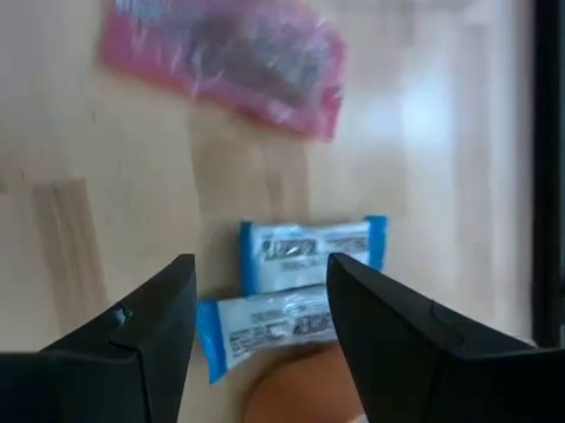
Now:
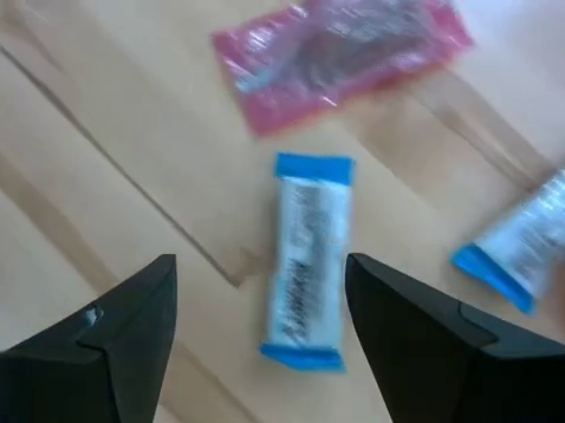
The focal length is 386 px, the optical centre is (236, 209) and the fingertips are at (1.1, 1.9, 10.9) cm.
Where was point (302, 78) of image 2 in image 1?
[185, 45]
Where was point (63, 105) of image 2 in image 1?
out of view
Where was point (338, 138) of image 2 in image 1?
[173, 127]
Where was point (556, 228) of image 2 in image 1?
[279, 325]
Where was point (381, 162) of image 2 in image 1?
[193, 171]
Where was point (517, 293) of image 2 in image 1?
[218, 361]
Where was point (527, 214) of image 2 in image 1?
[272, 303]
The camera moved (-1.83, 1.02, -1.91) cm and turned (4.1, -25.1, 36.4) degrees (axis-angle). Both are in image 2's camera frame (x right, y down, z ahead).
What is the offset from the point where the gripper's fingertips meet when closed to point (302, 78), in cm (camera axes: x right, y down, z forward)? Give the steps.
In image 1: (185, 45)
Lens distortion: small
Corrected for the turn = (185, 45) rotated by (-4.1, 25.1, -36.4) degrees = (268, 86)
Disparity in x = 268 - 302 = -34 px
Pixels from centre = 268 - 236 = 32 px
Depth = (focal length × move right - pixels from centre × move ahead) / disparity = (386 × (-1.83) - 32 × (-1.91)) / (-34) = (-706.38 - (-61.12)) / (-34) = -645.26 / (-34) = 19.0 cm
Right of the camera = (x - centre x) × depth / focal length = (302 - 236) × 19.0 / 386 = 3.2 cm
Down from the camera = (y - centre y) × depth / focal length = (78 - 209) × 19.0 / 386 = -6.4 cm
Offset = (right, down, depth) - fingertips = (3.2, -6.4, 19.0) - (1.1, 1.9, 10.9) = (2.1, -8.3, 8.1) cm
Is that point where the fingertips would close? no
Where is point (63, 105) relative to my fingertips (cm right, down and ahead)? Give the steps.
In image 1: out of view, so can't triangulate
Estimated depth ≈ 18.0 cm
Right of the camera = (x - centre x) × depth / focal length = (63 - 236) × 18.0 / 386 = -8.1 cm
Down from the camera = (y - centre y) × depth / focal length = (105 - 209) × 18.0 / 386 = -4.8 cm
Offset = (right, down, depth) - fingertips = (-8.1, -4.8, 18.0) - (1.1, 1.9, 10.9) = (-9.2, -6.7, 7.1) cm
Is that point where the fingertips would close? no
